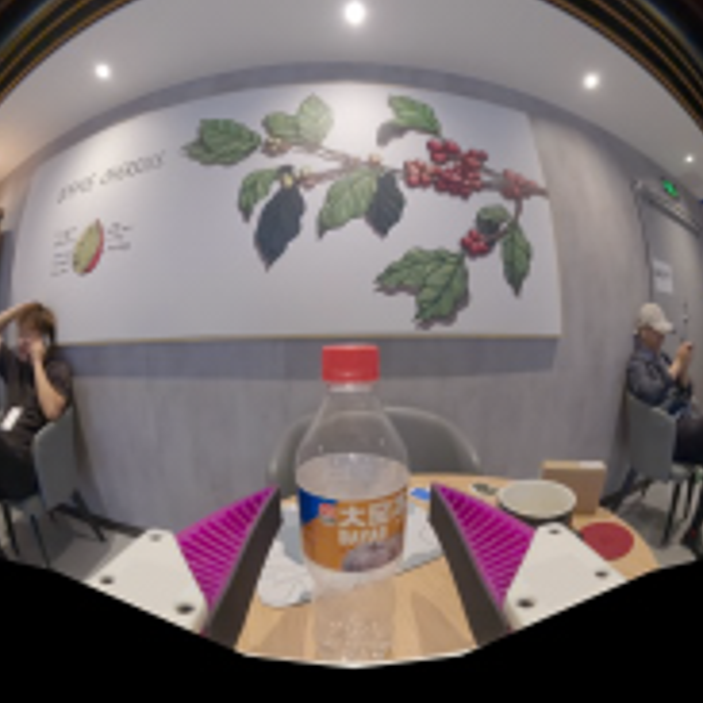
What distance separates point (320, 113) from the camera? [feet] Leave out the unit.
3.9
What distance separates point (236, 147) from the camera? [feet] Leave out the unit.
3.9
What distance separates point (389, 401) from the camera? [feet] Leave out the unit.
4.3
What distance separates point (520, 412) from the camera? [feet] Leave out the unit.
4.5
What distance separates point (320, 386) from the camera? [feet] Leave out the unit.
4.3
